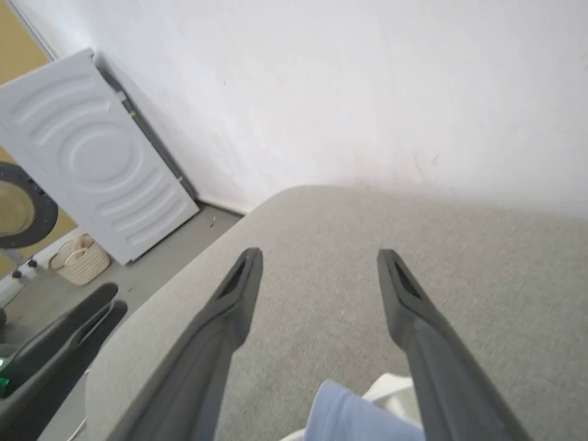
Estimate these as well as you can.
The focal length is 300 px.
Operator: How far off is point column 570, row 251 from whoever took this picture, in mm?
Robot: 248 mm
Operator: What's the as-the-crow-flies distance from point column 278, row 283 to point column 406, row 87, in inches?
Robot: 13.5 in
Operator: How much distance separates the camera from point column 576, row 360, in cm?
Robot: 18.1 cm
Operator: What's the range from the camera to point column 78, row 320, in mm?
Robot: 222 mm
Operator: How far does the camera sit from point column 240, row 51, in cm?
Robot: 65.3 cm
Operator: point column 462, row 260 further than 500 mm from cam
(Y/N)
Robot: N
